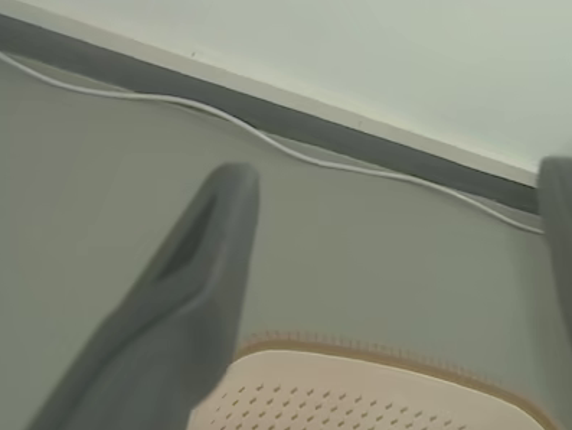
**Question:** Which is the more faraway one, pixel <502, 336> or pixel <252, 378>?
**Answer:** Pixel <502, 336> lies farther out.

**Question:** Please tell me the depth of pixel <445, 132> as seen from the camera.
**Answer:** Maybe 860 millimeters.

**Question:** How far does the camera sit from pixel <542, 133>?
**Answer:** 845 millimeters or so.

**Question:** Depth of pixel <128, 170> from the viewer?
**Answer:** Depth: 759 millimeters.

